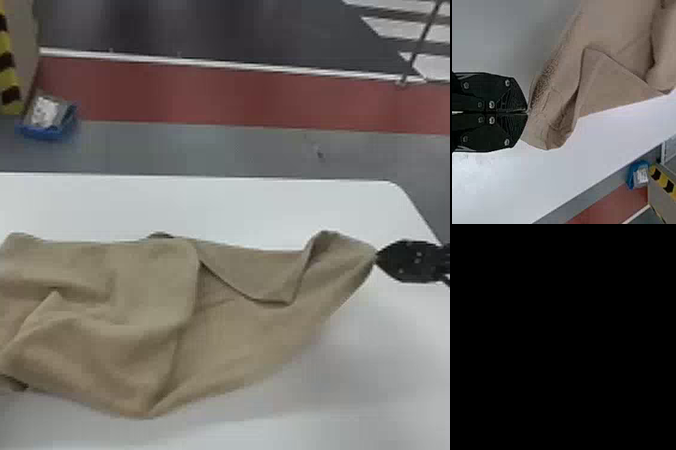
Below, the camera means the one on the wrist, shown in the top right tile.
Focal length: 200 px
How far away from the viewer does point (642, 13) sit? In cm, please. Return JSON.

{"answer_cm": 34.0}

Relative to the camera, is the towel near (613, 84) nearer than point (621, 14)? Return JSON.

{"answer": false}

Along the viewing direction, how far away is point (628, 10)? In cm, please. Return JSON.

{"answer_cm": 32.9}

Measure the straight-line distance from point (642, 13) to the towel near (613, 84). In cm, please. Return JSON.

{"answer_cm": 13.5}

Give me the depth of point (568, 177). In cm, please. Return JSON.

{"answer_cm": 47.1}

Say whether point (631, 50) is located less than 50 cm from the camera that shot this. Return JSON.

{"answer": true}

